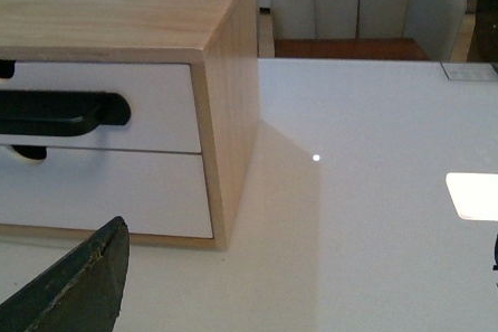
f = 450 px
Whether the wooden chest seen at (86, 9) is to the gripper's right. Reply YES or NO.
NO.
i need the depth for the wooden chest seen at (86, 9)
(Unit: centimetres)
40.9 centimeters.
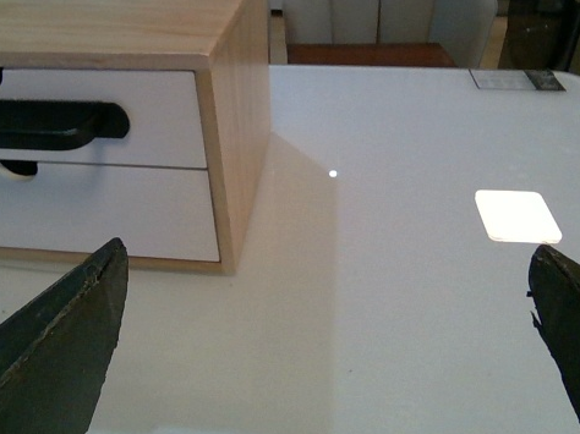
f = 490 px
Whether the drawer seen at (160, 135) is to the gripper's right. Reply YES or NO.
NO.
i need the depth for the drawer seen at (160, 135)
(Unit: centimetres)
35.7 centimeters.
